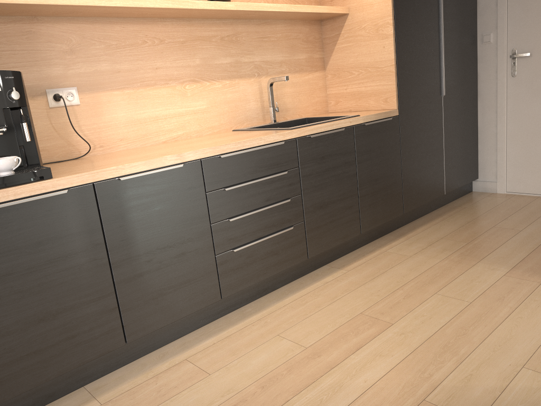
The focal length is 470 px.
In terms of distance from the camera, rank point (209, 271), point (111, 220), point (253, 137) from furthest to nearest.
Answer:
point (253, 137) > point (209, 271) > point (111, 220)

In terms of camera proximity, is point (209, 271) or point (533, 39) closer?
point (209, 271)

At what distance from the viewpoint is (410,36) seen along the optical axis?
10.3 feet

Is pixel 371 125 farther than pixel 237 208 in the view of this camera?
Yes

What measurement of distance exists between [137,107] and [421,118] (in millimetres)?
1977

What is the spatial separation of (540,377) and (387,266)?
3.80 ft

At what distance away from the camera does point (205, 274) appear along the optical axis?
2190 millimetres

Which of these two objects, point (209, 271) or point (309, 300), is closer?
point (209, 271)

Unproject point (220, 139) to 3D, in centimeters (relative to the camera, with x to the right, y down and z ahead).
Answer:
(-26, -33, 243)

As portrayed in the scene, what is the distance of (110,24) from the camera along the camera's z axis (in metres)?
2.37

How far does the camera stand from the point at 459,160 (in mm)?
3811

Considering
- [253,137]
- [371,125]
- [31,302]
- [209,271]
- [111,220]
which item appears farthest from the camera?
[371,125]

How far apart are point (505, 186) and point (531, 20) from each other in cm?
130

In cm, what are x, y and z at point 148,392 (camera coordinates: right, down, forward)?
(-47, 73, 180)

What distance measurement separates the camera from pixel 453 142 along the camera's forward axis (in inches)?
146

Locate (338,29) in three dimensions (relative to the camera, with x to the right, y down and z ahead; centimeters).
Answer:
(48, -123, 331)

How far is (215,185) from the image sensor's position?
7.15 ft

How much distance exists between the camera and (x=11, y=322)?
1.64 metres

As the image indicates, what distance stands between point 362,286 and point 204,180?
103cm

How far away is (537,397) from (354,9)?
2.56 meters

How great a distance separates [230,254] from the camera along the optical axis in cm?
228

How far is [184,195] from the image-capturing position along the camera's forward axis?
2.07m

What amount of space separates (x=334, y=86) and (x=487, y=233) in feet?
4.83
